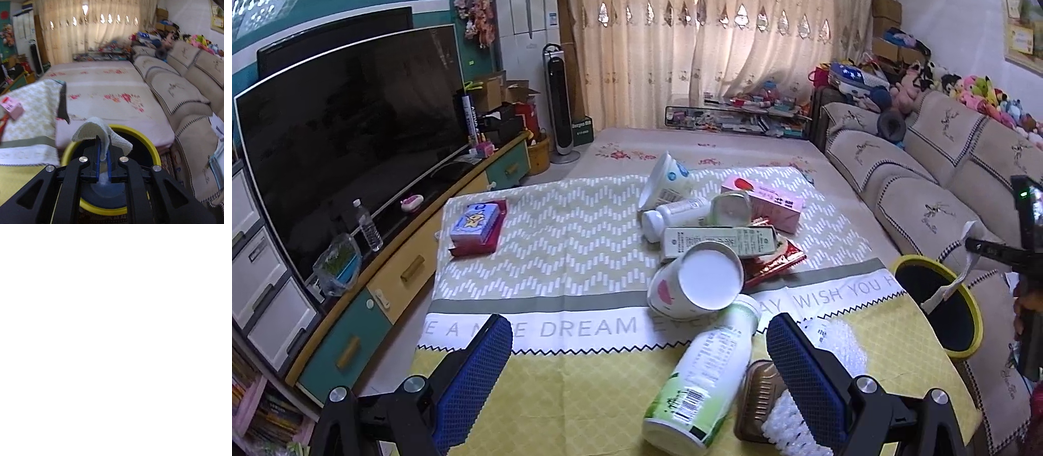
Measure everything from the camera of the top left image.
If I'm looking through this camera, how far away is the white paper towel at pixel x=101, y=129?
104 millimetres.
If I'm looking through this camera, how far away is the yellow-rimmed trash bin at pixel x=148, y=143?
255 millimetres.
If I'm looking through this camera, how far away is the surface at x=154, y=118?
962 millimetres.
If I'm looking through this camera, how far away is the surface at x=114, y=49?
2101 millimetres.
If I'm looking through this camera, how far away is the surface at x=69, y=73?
1628 millimetres.
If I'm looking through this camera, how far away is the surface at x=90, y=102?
1085 millimetres.
